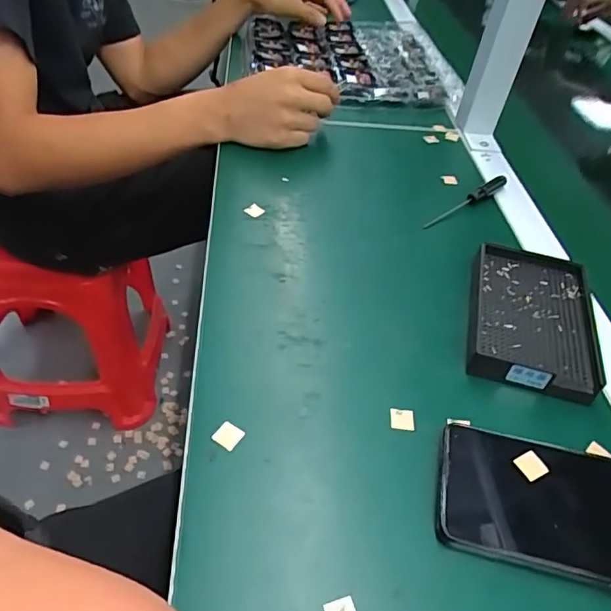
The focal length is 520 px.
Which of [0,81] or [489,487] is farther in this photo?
[0,81]

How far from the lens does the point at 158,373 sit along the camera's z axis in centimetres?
123.1

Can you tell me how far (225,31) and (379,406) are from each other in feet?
2.42

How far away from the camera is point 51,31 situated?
589 millimetres

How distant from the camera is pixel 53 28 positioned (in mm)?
585

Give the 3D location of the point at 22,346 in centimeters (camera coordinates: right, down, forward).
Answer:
(-70.9, 10.3, 129.1)

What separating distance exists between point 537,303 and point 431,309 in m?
0.09

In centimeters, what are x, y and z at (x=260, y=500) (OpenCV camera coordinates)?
(-2.6, 11.4, 30.2)

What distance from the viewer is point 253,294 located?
0.42 meters

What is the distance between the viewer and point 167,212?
32.46 inches

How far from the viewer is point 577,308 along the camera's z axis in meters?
0.42

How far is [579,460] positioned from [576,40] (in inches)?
46.28

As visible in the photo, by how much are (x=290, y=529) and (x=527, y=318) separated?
247 millimetres

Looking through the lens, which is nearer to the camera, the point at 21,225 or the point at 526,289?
the point at 526,289

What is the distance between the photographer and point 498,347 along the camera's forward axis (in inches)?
15.16

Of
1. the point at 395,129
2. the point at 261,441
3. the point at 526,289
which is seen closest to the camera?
the point at 261,441

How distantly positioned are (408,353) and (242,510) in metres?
0.17

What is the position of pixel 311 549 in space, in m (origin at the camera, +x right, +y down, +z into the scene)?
(0.003, 0.135, 0.285)

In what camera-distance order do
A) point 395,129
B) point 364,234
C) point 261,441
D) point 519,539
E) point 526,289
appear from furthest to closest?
point 395,129 → point 364,234 → point 526,289 → point 261,441 → point 519,539

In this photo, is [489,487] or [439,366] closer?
[489,487]

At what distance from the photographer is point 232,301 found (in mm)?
421

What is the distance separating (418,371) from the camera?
1.234 feet

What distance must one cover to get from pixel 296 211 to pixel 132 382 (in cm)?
67.2
